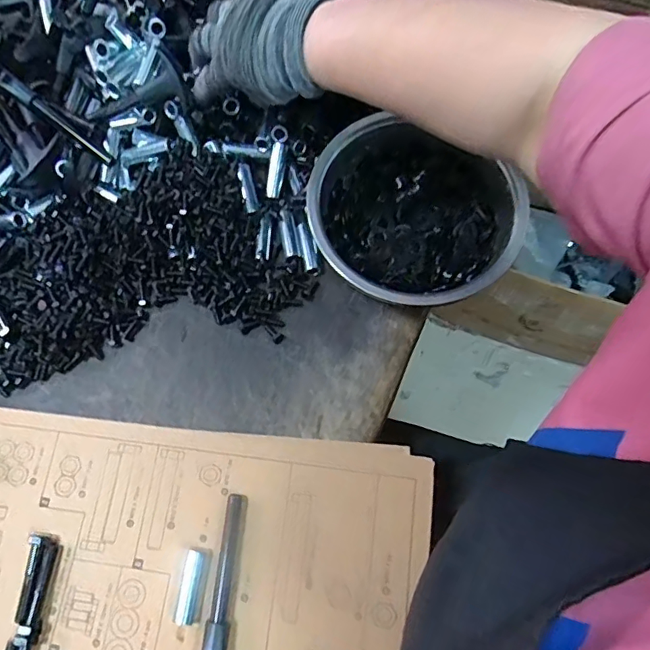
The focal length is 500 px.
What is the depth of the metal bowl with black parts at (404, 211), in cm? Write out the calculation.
Opposite edges: (310, 173), (515, 260)
Physical span ~ 19.2 cm
Span in the image = sqrt((515 - 310)**2 + (260 - 173)**2) = 223 px
Distance from the camera = focal length * physical span / span in the image = 500 * 19.2 / 223 = 43.0 cm
